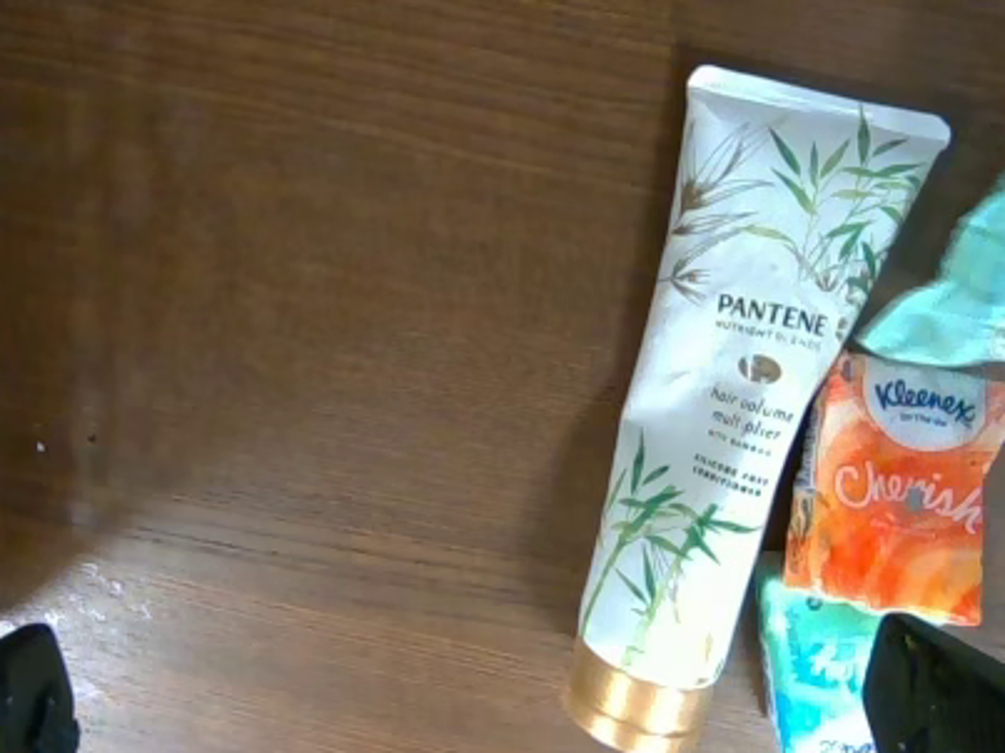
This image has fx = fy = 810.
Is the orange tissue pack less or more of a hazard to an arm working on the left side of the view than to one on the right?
less
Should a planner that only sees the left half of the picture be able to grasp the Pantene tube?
no
